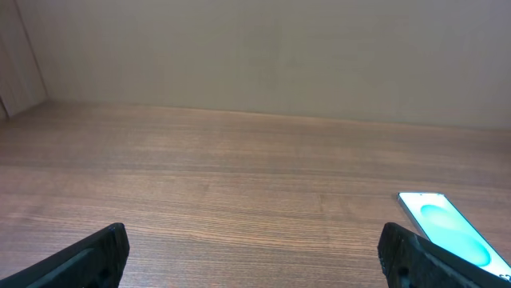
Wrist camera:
The phone near <437, 218> sideways from the fingers: how far? Report lengths in metres. Digits only. Use signs: + is left.
Answer: -0.240
The phone near <437, 218>: still ahead of the fingertips after they advance 0.4 meters in the direction they face? (Y/N)
Answer: N
